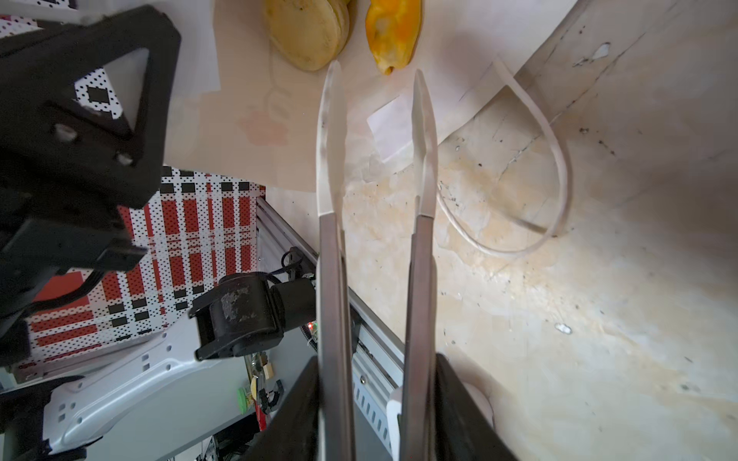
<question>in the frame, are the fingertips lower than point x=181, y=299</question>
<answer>Yes.</answer>
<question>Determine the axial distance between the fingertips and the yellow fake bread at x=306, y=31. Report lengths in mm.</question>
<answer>Approx. 235mm.</answer>
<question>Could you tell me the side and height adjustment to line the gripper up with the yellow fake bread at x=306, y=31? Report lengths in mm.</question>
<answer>Shift it 61mm left and 131mm up.</answer>
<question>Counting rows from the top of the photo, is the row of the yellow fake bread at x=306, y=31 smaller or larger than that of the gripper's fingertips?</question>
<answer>The row number is smaller for the yellow fake bread at x=306, y=31.</answer>
